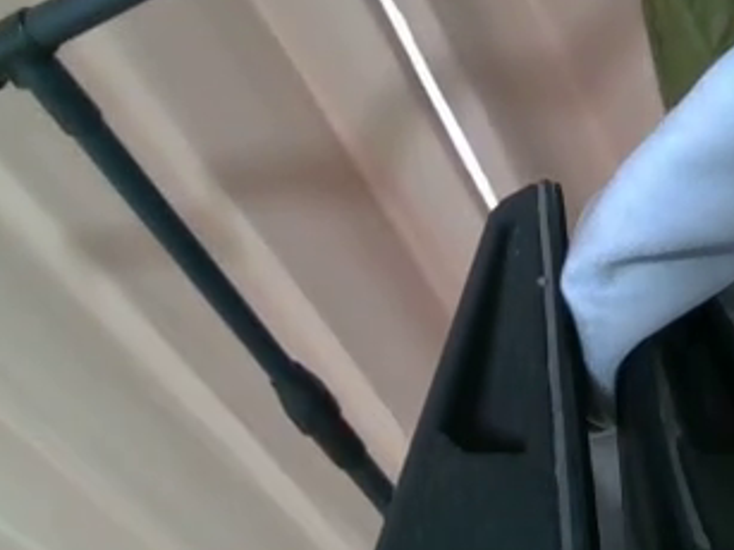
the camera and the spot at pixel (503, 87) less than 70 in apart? yes
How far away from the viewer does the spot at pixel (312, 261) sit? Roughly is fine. Depth: 32 in.
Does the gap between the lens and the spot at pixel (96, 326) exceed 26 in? yes
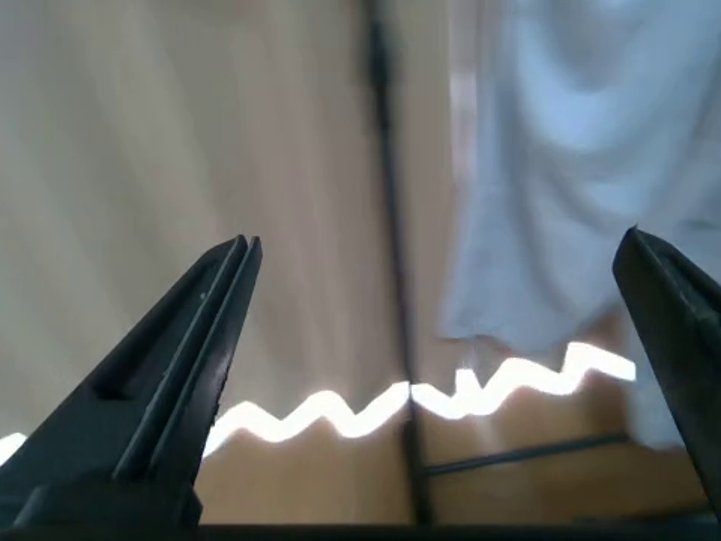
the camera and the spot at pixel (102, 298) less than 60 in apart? yes
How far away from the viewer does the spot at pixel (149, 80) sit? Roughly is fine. Depth: 25 in.
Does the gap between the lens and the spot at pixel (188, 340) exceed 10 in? no
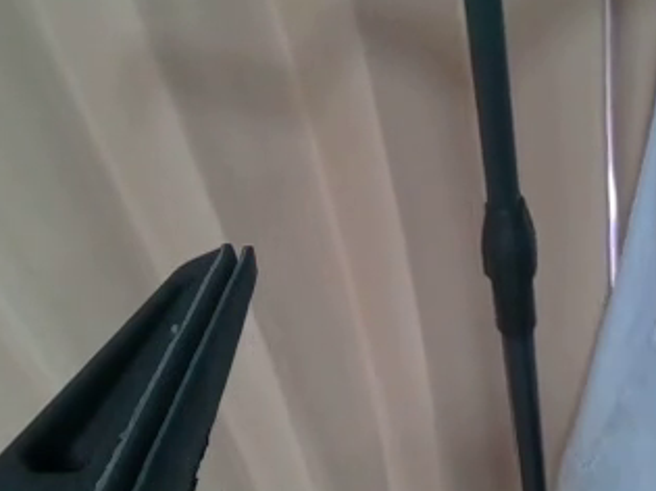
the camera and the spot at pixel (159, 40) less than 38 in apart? yes
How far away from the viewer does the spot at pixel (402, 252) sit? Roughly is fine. Depth: 27 in.
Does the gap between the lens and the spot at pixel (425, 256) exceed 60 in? no
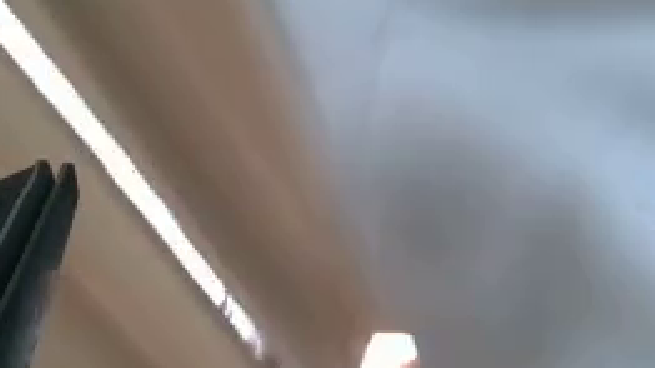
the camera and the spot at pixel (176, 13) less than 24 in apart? no
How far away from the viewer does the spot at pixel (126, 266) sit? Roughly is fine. Depth: 36 in.
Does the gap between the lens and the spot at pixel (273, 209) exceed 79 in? no
